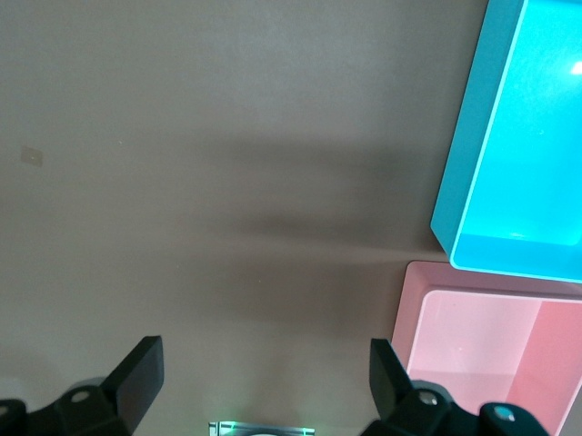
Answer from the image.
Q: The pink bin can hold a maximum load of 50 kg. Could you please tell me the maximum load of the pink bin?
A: The pink bin's maximum load is 50 kg.
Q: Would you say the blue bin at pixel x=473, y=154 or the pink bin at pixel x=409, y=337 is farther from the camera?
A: The pink bin
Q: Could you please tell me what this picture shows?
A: It shows a blue bin and a pink bin on a plain grey surface, with dark gripper parts at the bottom edge.
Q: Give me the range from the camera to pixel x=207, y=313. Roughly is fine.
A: 22 inches
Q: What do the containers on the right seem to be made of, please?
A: They seem to be made of plastic.
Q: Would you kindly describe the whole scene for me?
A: Two open, empty-looking bins, one bright blue and one pink, sit along the right side of a plain grey-brown surface. Two black gripper fingers reach in from the bottom edge, with a greenish, shiny part between them. Soft shadows fall across the otherwise mostly bare surface.
